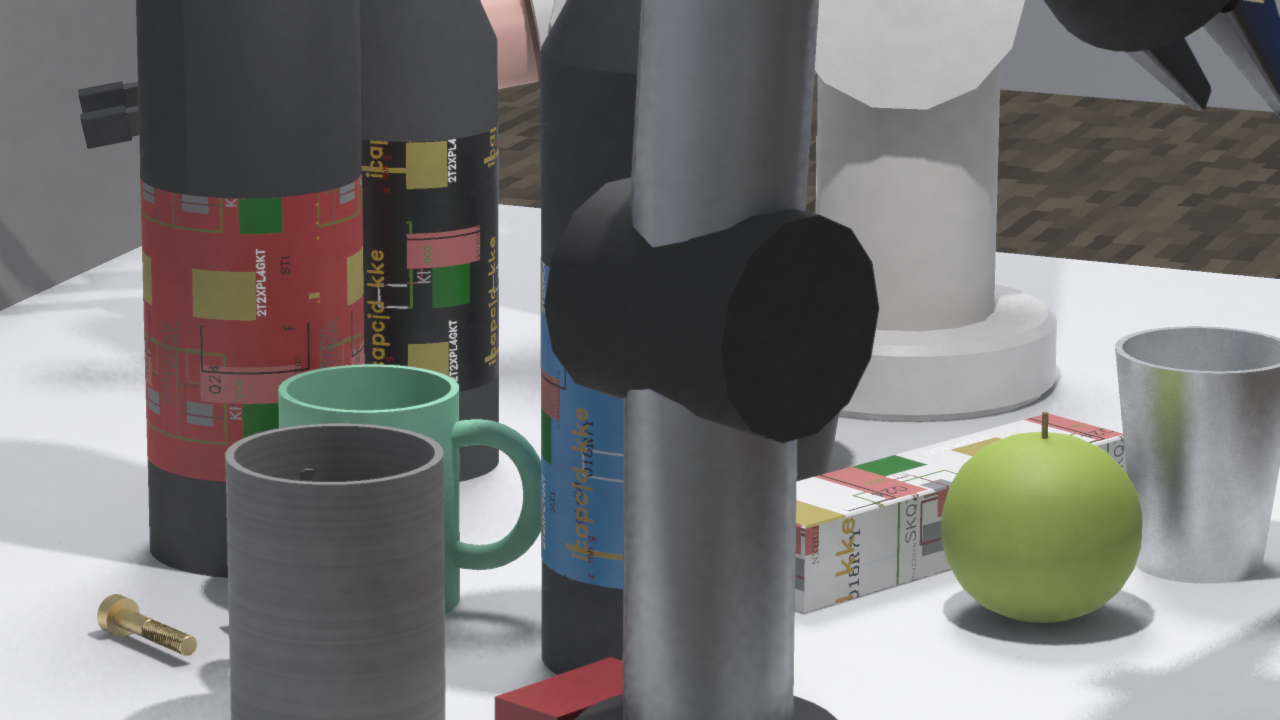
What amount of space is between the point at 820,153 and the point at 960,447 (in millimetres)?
242

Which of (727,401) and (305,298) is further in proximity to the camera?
(305,298)

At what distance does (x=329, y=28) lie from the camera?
1.72 m

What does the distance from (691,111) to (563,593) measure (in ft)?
0.93

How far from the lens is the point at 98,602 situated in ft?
5.67

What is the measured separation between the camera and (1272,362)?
1.78 m

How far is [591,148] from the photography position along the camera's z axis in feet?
5.19

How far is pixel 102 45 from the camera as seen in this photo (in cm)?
223.8

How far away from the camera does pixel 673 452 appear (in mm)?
1438

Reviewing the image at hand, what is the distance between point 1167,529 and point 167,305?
0.41 metres

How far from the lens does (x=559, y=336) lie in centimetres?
145.4

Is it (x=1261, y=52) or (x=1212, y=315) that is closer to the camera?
(x=1261, y=52)

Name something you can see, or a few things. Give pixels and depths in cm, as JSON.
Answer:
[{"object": "cup", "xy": [1201, 447], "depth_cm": 173.6}]

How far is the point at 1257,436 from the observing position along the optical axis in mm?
1739

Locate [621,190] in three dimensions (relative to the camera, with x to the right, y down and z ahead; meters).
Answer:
(-0.006, -0.056, 1.456)

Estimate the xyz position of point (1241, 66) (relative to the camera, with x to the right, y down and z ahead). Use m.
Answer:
(0.215, -0.105, 1.581)

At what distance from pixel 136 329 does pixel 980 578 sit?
59.1 centimetres

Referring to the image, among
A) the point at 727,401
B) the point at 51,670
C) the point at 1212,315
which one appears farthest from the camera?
the point at 1212,315
